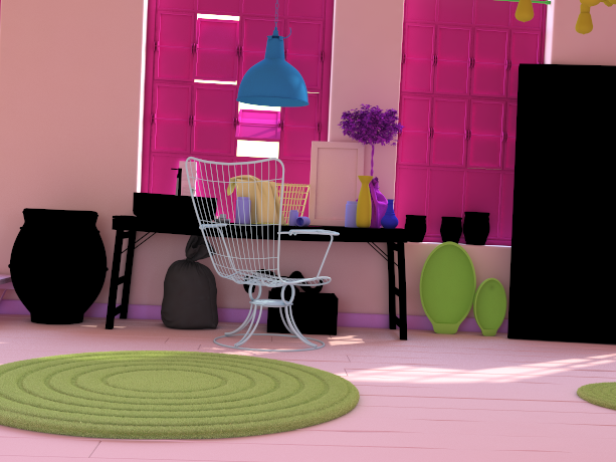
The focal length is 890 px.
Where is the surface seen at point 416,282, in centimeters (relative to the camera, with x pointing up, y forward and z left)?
(-42, 721, -88)

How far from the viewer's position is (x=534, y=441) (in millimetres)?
3650

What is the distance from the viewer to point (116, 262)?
253 inches

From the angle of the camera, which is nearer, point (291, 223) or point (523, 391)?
point (523, 391)

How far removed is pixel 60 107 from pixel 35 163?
0.47 m

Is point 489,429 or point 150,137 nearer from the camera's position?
point 489,429

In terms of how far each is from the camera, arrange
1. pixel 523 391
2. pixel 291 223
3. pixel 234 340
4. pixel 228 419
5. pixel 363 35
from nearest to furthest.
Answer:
pixel 228 419 → pixel 523 391 → pixel 234 340 → pixel 291 223 → pixel 363 35

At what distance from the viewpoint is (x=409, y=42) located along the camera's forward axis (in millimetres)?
7381

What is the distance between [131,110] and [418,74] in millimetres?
2350

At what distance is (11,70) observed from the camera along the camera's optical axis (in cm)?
705

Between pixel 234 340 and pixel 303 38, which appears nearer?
pixel 234 340

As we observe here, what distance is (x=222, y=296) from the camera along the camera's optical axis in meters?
7.15

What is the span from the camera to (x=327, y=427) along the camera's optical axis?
3754mm

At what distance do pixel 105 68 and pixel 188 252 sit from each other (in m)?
1.66

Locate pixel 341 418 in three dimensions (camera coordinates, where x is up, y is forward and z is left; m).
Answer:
(-0.83, 3.93, -0.15)

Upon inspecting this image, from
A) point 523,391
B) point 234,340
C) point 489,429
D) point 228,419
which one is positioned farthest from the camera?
point 234,340

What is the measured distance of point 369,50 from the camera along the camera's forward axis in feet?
23.5

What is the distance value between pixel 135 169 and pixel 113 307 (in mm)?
1231

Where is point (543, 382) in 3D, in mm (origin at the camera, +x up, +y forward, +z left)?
(-866, 5037, -1346)

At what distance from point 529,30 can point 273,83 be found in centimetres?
246

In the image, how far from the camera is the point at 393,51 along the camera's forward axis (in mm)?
7161

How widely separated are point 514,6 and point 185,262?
345cm

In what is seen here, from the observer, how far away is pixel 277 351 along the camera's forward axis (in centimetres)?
574
